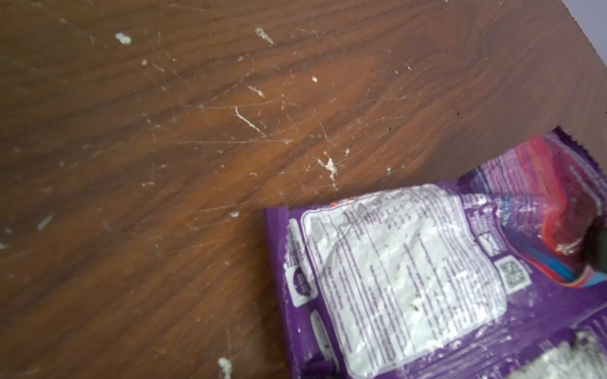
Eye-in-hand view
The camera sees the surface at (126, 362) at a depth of 3.1 inches.
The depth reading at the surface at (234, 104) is 4.8 inches.
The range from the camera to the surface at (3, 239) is 3.2 inches.
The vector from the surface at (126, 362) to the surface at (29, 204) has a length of 2.0 inches.
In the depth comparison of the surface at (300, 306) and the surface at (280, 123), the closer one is the surface at (300, 306).
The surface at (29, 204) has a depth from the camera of 3.4 inches.
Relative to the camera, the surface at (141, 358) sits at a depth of 3.2 inches.
